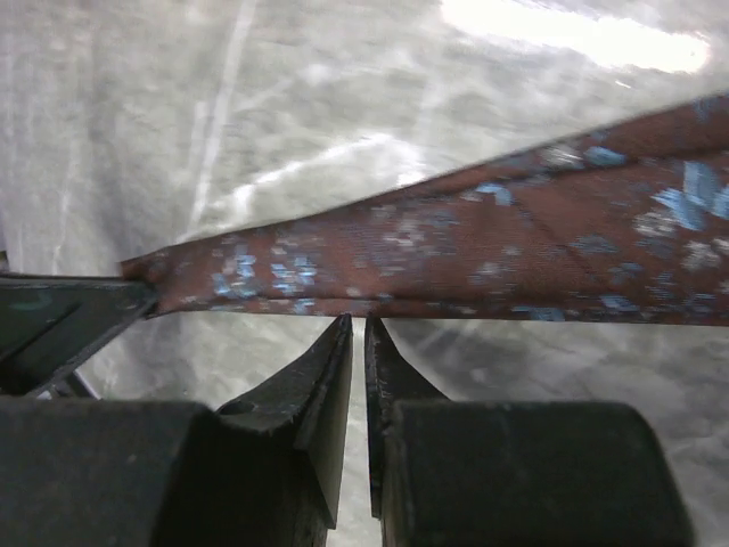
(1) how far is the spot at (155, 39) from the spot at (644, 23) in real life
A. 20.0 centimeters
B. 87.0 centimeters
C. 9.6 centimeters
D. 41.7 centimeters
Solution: A
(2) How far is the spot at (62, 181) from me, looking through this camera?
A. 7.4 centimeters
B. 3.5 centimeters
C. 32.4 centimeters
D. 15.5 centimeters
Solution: C
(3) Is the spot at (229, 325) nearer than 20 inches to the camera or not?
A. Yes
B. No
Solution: A
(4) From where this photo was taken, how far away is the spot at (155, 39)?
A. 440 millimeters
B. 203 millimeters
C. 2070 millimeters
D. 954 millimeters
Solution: B
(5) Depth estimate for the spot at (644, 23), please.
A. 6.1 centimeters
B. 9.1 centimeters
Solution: B
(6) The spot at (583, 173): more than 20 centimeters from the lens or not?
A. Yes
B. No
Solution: B
